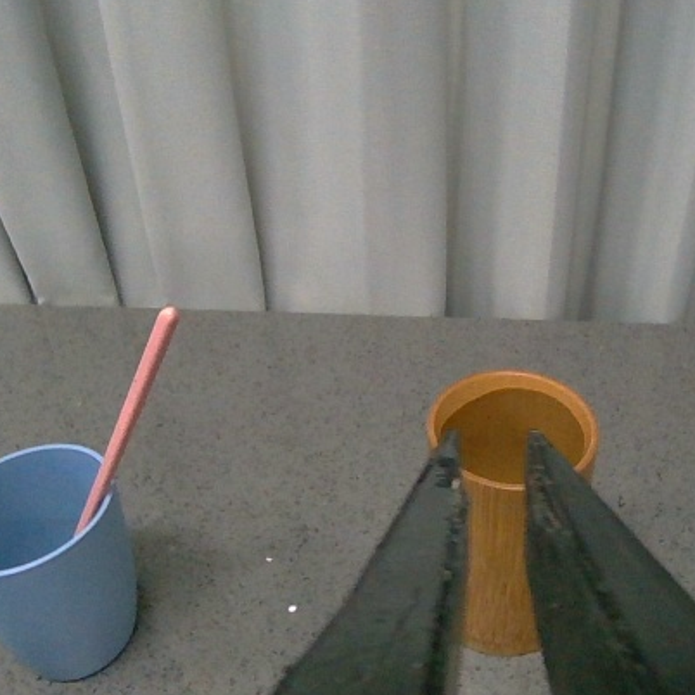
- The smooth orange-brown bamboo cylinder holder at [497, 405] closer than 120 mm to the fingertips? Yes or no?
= No.
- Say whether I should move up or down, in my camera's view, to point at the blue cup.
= down
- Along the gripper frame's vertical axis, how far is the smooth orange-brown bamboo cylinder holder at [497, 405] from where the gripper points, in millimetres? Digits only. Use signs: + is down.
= 165
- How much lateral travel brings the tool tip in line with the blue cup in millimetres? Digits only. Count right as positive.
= -172
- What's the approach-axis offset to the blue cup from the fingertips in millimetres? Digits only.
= 121
